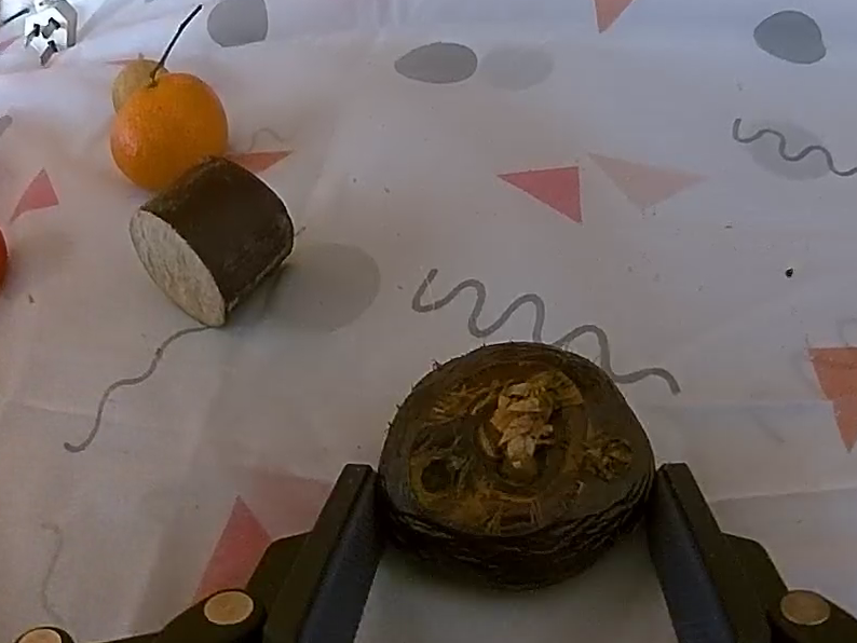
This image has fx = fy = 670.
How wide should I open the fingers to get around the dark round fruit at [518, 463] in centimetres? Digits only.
4.5
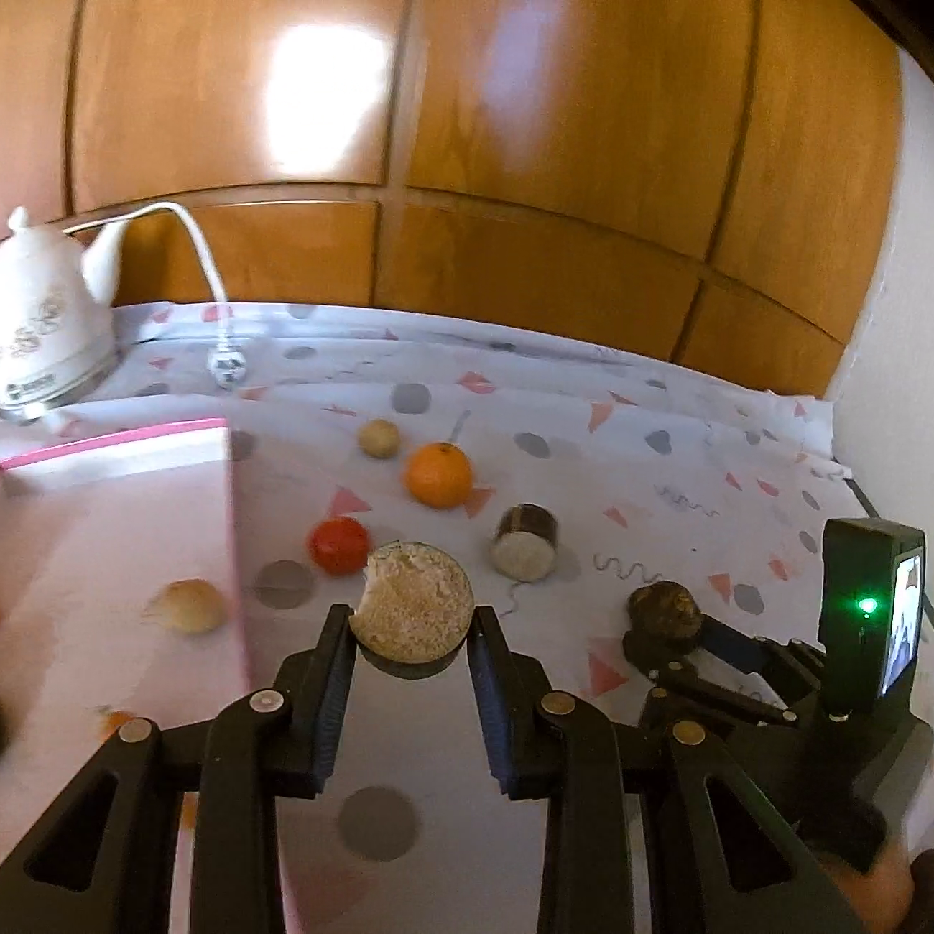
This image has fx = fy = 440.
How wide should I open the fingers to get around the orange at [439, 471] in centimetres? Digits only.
4.0
